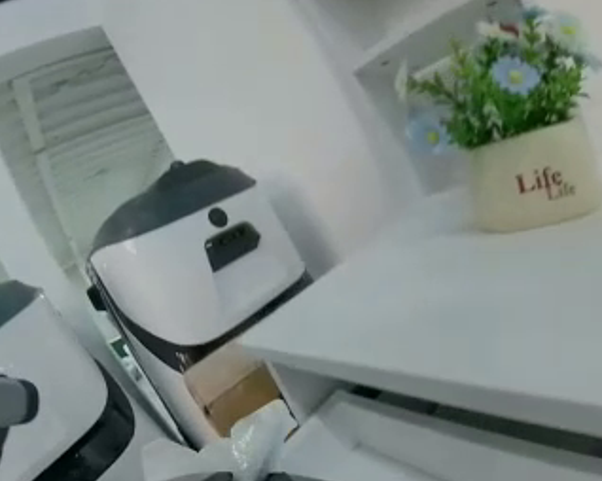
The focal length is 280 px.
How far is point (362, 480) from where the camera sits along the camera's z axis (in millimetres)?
240

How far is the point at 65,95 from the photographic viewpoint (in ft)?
6.26

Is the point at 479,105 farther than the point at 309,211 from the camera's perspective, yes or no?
No

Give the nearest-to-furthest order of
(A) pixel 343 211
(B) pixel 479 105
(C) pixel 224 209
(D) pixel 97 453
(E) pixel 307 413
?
(B) pixel 479 105 < (E) pixel 307 413 < (D) pixel 97 453 < (C) pixel 224 209 < (A) pixel 343 211

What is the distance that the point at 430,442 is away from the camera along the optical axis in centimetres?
20.4

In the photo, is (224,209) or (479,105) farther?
(224,209)

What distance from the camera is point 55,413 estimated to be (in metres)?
0.38

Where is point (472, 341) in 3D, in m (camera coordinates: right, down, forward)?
(0.087, 0.045, 0.128)

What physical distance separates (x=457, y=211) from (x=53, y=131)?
10.335ft

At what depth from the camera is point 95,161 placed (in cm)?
301.8

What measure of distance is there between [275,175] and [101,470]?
1.01 metres

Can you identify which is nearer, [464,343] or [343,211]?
[464,343]

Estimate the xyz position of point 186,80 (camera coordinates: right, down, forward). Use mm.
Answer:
(-438, -683, 1126)

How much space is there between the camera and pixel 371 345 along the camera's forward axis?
0.16 m

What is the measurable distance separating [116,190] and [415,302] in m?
4.61

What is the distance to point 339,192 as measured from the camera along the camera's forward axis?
0.87 metres

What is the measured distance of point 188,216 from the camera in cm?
65.6

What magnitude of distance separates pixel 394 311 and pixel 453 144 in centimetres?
15.7

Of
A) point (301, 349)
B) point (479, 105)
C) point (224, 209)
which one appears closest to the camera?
point (301, 349)

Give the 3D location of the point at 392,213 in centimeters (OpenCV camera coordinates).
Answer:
(24.3, -7.8, 78.3)

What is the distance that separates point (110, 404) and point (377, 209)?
84.5cm

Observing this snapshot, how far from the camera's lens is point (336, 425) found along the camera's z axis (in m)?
0.28

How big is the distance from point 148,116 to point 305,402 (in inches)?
139.81
